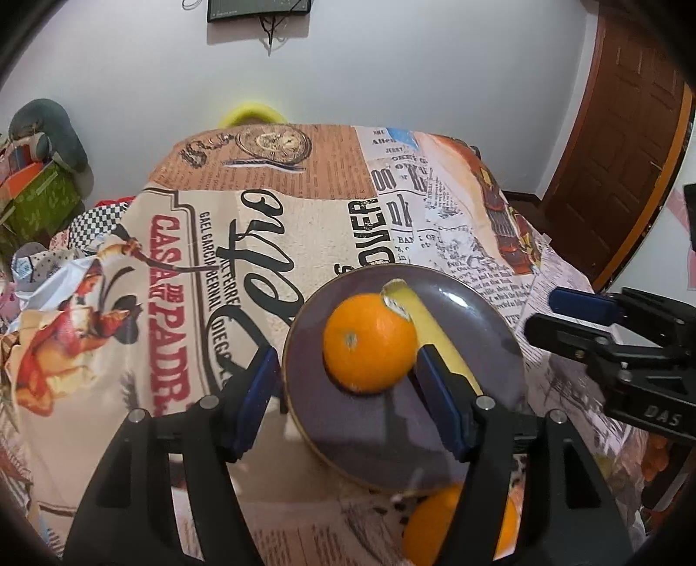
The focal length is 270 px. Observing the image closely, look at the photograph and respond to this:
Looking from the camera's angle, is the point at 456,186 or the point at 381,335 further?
the point at 456,186

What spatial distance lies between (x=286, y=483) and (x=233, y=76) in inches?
49.10

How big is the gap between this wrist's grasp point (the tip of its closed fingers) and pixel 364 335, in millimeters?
33

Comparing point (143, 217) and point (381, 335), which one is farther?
point (143, 217)

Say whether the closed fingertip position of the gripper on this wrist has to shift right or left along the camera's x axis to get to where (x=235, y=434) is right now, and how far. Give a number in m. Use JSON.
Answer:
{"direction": "left", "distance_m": 0.033}

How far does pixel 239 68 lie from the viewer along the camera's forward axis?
2.514ft

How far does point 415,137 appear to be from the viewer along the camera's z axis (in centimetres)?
45.9

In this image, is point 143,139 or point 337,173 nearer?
point 337,173

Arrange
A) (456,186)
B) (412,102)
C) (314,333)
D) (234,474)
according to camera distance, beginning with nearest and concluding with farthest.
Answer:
1. (234,474)
2. (314,333)
3. (456,186)
4. (412,102)

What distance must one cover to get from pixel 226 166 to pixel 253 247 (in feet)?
0.53

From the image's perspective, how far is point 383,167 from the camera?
0.40m

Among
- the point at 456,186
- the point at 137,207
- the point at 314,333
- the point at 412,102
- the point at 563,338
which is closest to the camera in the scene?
the point at 563,338

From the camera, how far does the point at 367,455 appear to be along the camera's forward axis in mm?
145

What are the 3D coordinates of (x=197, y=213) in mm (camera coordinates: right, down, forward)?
(-187, -83, 285)

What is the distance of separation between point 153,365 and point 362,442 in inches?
6.48

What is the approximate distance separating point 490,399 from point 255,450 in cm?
14.7

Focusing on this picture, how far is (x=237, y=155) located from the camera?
0.34 metres

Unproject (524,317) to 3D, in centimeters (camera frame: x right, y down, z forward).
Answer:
(19.3, 4.1, 24.7)

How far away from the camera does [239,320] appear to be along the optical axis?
20.4cm

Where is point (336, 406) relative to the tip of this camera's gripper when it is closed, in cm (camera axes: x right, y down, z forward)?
(-0.9, 5.0, 3.6)

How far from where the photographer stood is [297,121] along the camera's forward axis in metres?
1.03

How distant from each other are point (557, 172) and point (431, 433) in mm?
2252

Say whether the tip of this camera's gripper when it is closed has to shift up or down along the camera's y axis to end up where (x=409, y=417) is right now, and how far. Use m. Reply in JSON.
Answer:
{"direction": "down", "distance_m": 0.063}

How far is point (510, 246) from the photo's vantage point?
1.083ft

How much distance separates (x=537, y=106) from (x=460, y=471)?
2.01 metres

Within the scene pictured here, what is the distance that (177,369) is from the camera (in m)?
0.17

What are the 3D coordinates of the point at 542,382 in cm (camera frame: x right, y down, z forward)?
(18.9, 9.9, 19.7)
